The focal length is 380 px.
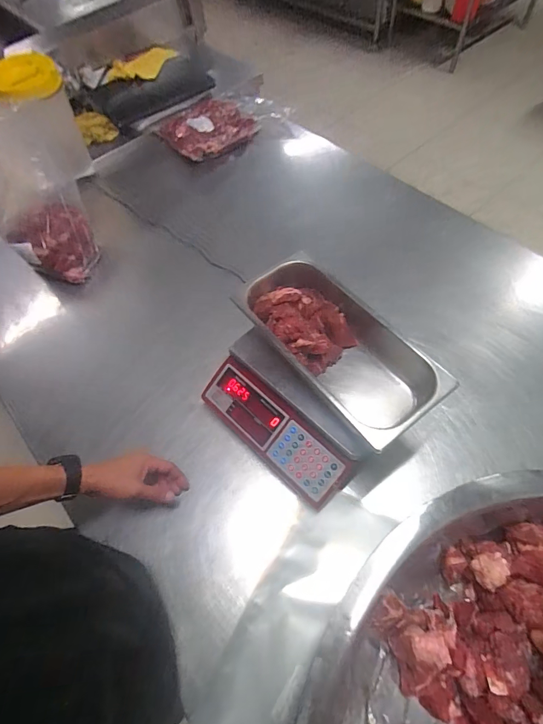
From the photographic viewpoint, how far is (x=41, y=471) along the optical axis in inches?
20.68

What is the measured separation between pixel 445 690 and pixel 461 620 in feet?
0.282

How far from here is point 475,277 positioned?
0.886 metres

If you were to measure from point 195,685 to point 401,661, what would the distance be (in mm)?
288

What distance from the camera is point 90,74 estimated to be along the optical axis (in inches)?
48.19

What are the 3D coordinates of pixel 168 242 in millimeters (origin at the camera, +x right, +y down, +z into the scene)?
(-262, -302, 990)

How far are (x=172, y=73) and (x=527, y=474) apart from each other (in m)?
1.448

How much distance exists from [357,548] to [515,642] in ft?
0.731

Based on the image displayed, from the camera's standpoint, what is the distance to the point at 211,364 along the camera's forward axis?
2.645 feet

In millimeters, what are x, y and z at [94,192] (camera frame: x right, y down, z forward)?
(-488, -465, 1083)

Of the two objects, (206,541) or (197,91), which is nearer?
(206,541)

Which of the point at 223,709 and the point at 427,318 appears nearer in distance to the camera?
the point at 223,709

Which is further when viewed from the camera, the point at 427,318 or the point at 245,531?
the point at 427,318

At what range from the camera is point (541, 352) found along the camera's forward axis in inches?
31.56

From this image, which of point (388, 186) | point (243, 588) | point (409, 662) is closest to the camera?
point (409, 662)

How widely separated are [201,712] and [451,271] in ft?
3.154

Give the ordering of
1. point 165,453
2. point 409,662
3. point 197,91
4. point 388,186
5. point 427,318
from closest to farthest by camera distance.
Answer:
1. point 409,662
2. point 165,453
3. point 427,318
4. point 388,186
5. point 197,91

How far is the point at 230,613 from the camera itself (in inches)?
22.54

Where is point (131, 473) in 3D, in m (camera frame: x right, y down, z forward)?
(-0.222, 0.179, 0.606)

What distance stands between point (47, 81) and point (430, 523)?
3.811ft

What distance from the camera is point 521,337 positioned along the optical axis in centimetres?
80.7

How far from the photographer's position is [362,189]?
1.027m

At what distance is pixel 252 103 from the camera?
1.205 metres
